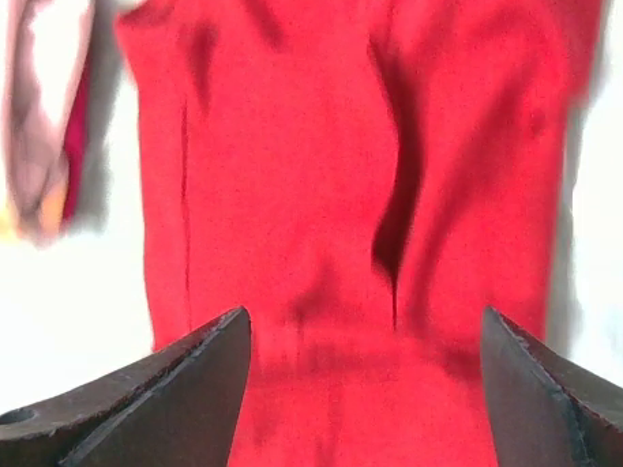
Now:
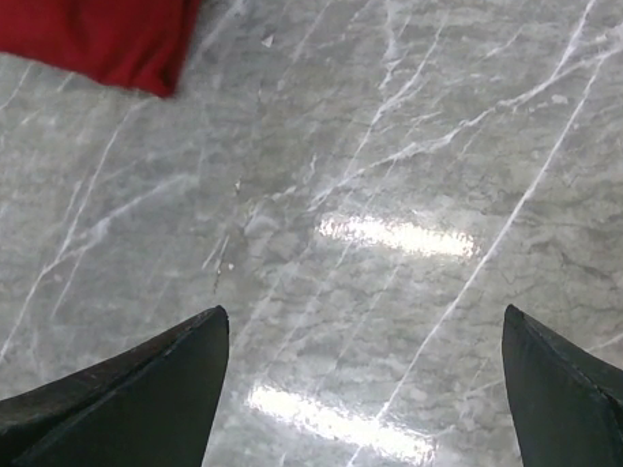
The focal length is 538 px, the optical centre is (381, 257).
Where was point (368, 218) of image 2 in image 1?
out of view
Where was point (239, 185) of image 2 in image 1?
out of view
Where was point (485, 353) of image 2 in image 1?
out of view
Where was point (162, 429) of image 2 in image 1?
on the gripper
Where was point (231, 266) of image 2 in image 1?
out of view
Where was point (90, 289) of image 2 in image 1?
out of view
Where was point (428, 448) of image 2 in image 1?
out of view
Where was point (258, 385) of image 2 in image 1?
out of view
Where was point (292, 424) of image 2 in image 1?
out of view
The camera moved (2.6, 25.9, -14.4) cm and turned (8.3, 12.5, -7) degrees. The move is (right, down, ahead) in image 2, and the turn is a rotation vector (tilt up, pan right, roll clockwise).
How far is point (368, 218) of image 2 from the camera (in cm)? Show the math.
Same point in image 1: out of view, so can't triangulate
Depth: about 33.2 cm
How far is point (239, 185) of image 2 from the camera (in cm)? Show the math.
Same point in image 1: out of view, so can't triangulate
Depth: about 36.6 cm
